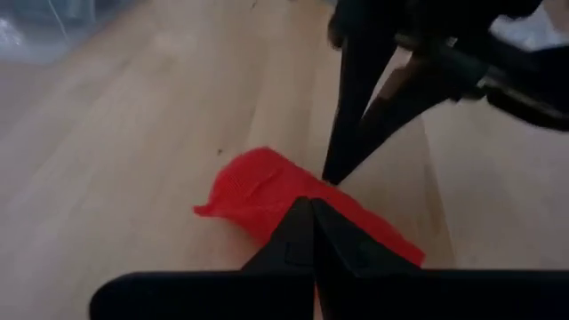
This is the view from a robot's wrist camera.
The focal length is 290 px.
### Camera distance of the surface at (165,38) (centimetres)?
Approximately 29.7 cm.

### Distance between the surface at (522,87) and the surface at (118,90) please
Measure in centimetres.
Approximately 27.3 cm.

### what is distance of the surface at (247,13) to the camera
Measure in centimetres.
Approximately 33.5 cm.

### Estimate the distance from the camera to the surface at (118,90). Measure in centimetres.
Approximately 24.2 cm.

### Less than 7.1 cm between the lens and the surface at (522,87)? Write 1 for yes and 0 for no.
0

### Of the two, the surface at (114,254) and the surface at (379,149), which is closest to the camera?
The surface at (114,254).

